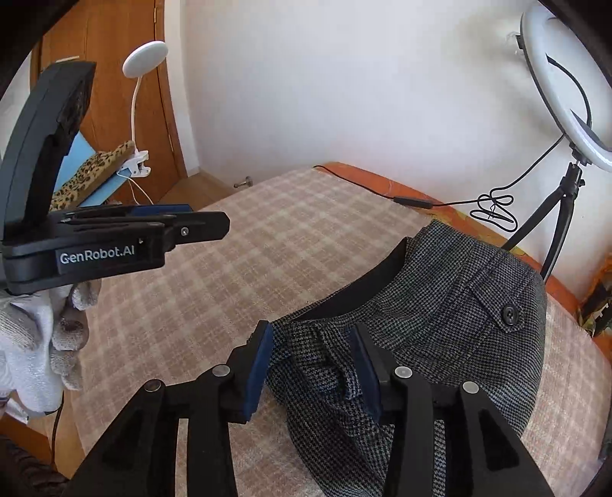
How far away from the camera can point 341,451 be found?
10.5cm

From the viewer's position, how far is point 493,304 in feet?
0.48

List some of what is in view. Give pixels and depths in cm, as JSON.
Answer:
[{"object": "bed", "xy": [230, 268], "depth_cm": 26.6}, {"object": "grey houndstooth pants", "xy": [440, 306], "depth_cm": 16.8}]

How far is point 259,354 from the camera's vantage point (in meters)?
0.09

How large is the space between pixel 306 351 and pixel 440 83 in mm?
432

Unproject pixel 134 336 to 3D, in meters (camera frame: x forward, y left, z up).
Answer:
(0.194, 0.186, -0.078)

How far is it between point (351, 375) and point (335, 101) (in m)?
0.53

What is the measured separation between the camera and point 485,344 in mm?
134

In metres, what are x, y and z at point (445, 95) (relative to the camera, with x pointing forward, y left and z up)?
(0.264, -0.226, 0.279)

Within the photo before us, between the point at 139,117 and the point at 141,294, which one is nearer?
the point at 141,294

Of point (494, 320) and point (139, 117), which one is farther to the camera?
point (139, 117)

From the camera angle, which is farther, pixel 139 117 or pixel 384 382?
pixel 139 117

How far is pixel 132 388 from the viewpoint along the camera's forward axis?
15.2 cm

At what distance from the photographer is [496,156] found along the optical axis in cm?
25.7

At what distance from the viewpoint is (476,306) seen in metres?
0.15

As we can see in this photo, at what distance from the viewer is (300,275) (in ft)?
0.83

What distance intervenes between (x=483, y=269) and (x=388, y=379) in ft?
0.52

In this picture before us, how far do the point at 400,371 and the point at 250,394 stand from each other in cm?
5.3
